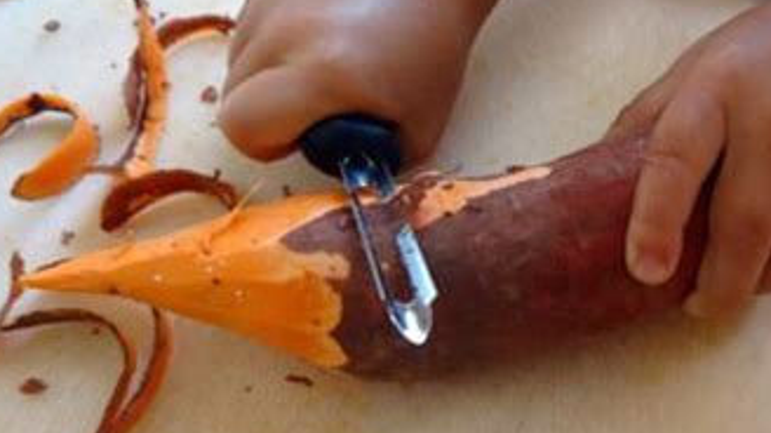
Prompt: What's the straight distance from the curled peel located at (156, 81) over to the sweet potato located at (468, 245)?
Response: 13.5 centimetres

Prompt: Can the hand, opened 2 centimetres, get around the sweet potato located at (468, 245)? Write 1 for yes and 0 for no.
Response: 0

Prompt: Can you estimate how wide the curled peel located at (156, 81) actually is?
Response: 1.3 centimetres

